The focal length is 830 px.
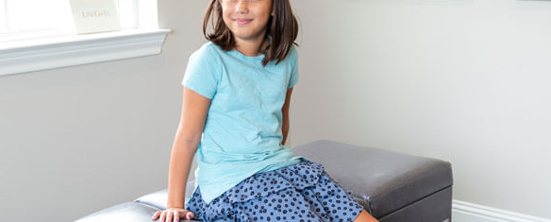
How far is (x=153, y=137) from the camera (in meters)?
3.17

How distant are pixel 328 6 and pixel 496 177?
1.00m

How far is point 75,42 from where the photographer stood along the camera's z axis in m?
2.78

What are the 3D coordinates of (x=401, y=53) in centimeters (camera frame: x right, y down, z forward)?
(50, -23, 338)

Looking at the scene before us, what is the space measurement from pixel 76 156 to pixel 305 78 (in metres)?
1.22

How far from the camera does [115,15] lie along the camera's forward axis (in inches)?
119

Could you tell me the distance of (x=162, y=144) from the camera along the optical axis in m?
3.21

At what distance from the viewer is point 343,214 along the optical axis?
6.66 feet

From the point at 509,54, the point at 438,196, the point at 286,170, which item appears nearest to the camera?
the point at 286,170

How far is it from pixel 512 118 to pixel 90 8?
160 centimetres

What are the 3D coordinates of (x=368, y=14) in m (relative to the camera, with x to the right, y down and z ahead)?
(0.38, -0.39, 3.45)

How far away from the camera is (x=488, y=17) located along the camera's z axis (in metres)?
3.12

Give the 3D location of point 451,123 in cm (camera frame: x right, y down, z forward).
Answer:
(69, 5, 330)

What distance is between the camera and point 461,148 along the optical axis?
330 cm

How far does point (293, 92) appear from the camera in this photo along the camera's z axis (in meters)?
3.78

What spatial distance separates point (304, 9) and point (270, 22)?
159 centimetres

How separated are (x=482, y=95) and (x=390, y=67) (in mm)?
408

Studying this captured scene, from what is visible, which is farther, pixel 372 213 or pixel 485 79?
pixel 485 79

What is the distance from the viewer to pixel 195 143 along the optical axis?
6.72ft

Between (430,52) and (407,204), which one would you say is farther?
(430,52)

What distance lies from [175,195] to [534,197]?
164 cm

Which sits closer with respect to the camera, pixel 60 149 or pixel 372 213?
pixel 372 213

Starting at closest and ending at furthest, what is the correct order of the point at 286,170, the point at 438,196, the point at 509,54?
1. the point at 286,170
2. the point at 438,196
3. the point at 509,54
